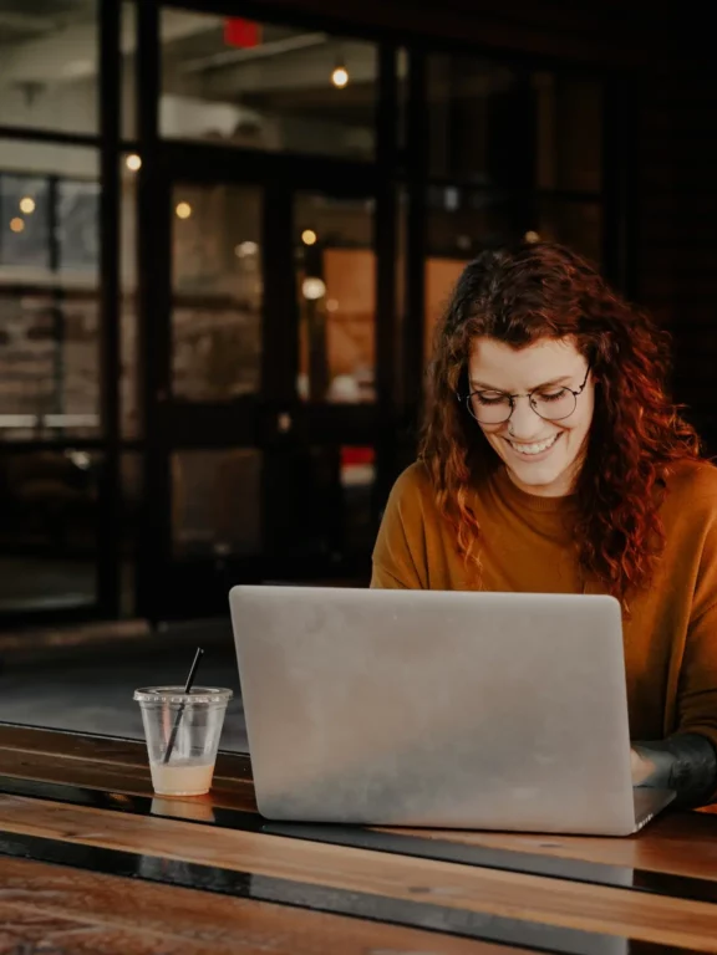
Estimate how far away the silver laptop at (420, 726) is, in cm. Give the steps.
Opposite edges: (242, 703), (627, 717)
True size ≈ 33.9 cm
Size in pixels = sqrt((627 - 242)^2 + (717 - 703)^2) = 385 px
Focal length ≈ 2970 px
Distance from the camera = focal length * true size / size in pixels = 2970 * 33.9 / 385 = 261.5 cm
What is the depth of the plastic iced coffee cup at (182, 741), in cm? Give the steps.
Opposite edges: (179, 686), (179, 797)
True size ≈ 10.6 cm
Size in pixels = 797 - 686 = 111 px
Distance from the camera = focal length * true size / size in pixels = 2970 * 10.6 / 111 = 283.6 cm
